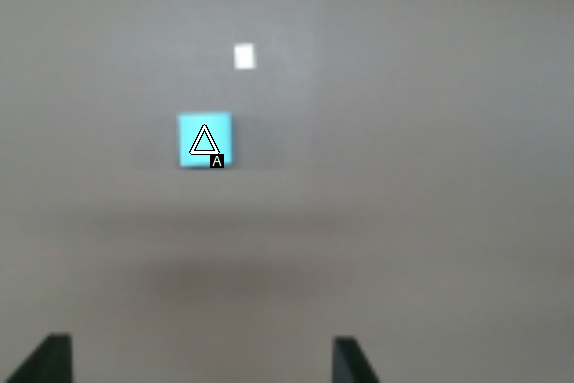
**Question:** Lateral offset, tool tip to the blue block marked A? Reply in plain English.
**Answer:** Compared with the fingertips, the blue block marked A sits off to the side by 0.9 inches left.

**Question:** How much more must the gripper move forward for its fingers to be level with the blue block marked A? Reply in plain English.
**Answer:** Moving straight along its axis, the tool tip reaches the level of the blue block marked A after 14.6 inches.

